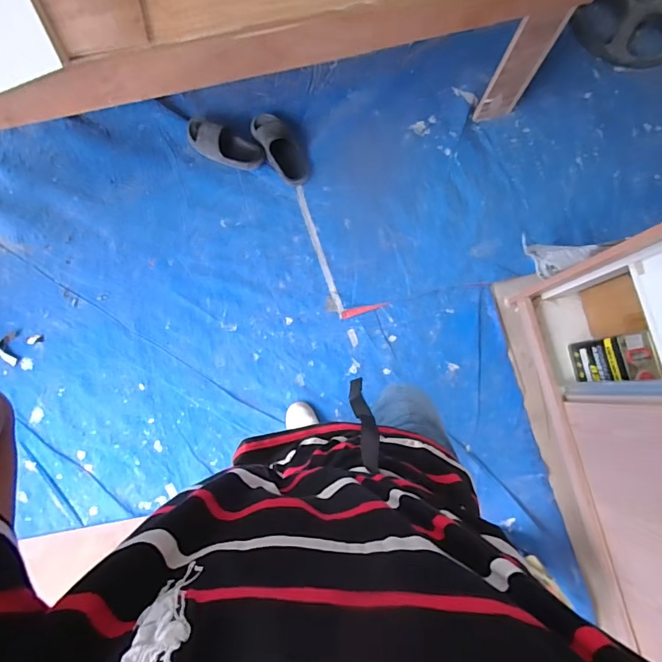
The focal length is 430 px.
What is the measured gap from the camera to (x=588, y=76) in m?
1.689

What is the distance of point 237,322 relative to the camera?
1.485m

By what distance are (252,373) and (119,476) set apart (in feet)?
1.743

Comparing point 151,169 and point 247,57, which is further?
point 151,169

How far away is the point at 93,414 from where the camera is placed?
1.441 meters

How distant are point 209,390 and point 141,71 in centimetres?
91.2

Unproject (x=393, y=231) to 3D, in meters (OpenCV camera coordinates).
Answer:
(0.218, -0.349, 1.524)

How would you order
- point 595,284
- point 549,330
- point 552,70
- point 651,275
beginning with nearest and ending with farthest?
point 651,275 < point 595,284 < point 549,330 < point 552,70

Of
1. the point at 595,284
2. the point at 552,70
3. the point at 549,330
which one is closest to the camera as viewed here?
the point at 595,284

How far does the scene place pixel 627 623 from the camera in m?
1.298

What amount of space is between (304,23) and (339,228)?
657mm

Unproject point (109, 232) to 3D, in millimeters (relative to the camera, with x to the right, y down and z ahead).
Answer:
(-790, -353, 1551)

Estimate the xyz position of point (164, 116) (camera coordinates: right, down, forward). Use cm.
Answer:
(-61.8, -79.7, 160.9)

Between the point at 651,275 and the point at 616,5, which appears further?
the point at 616,5

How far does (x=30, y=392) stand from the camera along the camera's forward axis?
1.455m

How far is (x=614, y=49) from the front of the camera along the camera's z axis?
1.711 m

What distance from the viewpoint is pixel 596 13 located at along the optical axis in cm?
171.8

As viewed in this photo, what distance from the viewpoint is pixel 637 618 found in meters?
1.255

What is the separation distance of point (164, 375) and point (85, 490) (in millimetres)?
431

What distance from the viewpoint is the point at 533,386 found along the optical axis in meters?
1.486

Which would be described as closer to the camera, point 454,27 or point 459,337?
point 454,27

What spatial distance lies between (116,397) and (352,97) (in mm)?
1364

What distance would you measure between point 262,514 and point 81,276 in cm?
150.0
